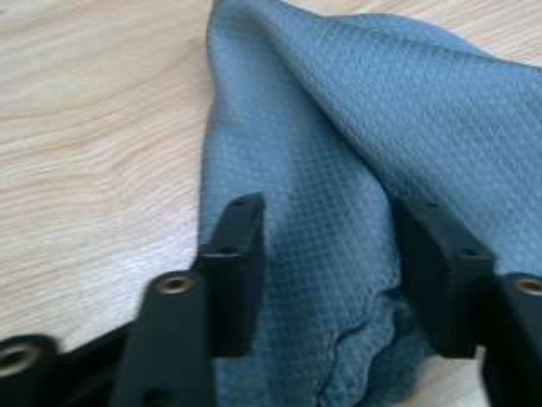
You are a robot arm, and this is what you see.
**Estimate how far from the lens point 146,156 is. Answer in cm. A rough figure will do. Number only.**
13

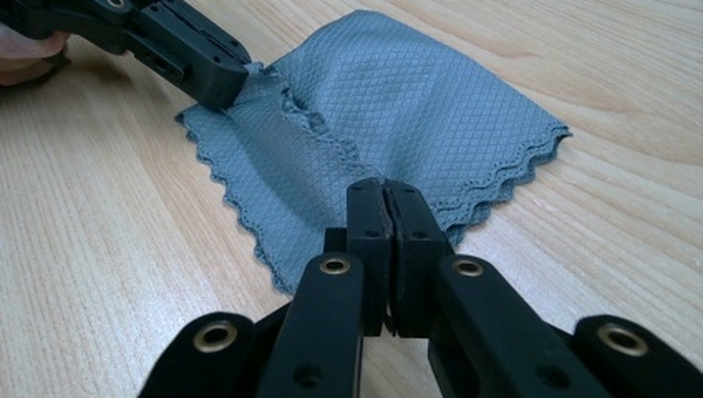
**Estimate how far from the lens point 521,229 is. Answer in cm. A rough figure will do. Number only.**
12

